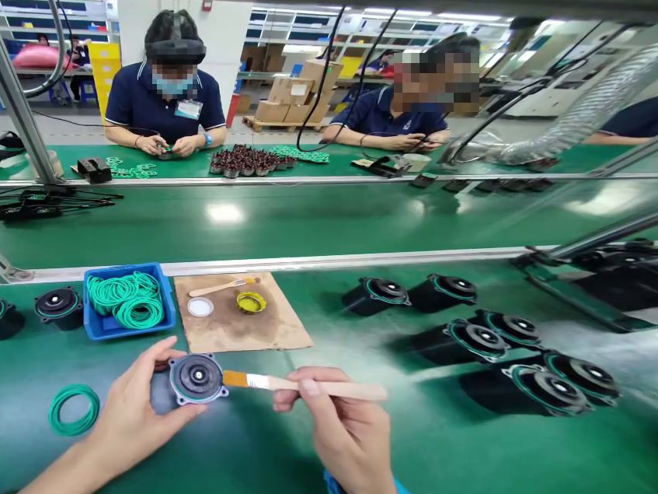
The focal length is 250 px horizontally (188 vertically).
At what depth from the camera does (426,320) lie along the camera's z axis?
0.586m

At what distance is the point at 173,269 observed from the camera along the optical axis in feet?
1.286

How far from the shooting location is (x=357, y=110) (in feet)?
4.467

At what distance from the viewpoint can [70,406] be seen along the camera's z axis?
7.10 inches

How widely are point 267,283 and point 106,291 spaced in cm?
28.7

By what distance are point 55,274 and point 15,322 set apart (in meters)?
0.131

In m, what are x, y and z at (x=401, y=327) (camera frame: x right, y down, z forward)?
(0.103, 0.175, 0.544)

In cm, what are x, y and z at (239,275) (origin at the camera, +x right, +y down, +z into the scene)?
(-13.8, 7.0, 45.8)

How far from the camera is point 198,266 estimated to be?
16.54 inches

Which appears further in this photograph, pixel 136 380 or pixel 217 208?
pixel 217 208

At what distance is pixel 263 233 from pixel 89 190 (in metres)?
0.693

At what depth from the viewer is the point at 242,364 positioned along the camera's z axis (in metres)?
0.342

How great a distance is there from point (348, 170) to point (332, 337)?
0.856 metres

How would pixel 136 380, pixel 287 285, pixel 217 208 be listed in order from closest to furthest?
1. pixel 136 380
2. pixel 287 285
3. pixel 217 208

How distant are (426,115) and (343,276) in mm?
1337

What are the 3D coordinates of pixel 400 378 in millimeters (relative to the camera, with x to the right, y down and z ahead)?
(86, 241, 458)

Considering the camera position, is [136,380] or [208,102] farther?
[208,102]

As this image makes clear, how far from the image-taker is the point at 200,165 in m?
0.806

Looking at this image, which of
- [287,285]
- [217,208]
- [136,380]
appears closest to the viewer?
[136,380]

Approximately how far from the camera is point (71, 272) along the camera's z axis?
285 mm

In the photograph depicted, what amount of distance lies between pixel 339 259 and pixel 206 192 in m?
0.456

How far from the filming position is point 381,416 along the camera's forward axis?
0.817ft
